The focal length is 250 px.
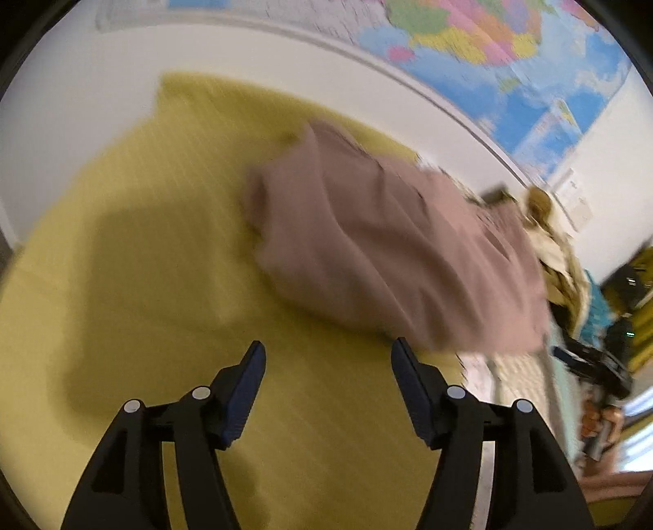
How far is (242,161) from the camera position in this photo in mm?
224

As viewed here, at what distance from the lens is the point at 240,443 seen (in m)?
0.100

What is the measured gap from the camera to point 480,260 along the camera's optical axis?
0.745ft

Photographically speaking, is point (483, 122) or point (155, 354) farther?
point (483, 122)

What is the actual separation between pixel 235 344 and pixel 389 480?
0.411 ft

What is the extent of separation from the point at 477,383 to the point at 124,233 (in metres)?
0.310

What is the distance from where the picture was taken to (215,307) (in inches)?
5.37

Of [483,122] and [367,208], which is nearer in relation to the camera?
[367,208]

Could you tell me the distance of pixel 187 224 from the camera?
0.159 meters

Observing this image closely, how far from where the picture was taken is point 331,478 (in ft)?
0.342

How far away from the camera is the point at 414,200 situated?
0.209 metres

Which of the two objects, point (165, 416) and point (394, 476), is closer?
point (165, 416)

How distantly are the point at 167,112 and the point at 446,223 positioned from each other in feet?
1.294

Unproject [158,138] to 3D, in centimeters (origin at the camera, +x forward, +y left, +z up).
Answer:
(19.7, 18.0, 14.8)

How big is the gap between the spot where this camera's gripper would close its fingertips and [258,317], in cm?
4.3

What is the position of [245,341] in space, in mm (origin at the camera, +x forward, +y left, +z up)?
(133, 46, -37)

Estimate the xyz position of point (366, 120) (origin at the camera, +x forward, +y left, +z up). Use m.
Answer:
(0.326, -0.061, 0.234)

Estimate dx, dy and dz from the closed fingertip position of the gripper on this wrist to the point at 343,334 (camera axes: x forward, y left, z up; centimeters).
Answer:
(3.1, -1.1, -0.4)

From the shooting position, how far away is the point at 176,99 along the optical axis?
0.245 meters

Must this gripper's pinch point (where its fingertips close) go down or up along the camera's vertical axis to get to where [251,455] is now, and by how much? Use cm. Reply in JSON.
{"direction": "down", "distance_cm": 5.5}

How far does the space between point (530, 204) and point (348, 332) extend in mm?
453

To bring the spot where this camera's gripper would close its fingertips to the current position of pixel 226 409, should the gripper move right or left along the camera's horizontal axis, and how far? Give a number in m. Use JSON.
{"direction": "left", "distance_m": 0.032}

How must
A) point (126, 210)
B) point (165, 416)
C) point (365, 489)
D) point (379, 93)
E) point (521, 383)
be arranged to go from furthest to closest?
point (379, 93) → point (521, 383) → point (126, 210) → point (365, 489) → point (165, 416)

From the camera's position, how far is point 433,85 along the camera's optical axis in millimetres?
267

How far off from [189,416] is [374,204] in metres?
0.179

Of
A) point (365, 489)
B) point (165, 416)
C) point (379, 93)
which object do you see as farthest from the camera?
point (379, 93)

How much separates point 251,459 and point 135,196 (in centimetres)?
19.9
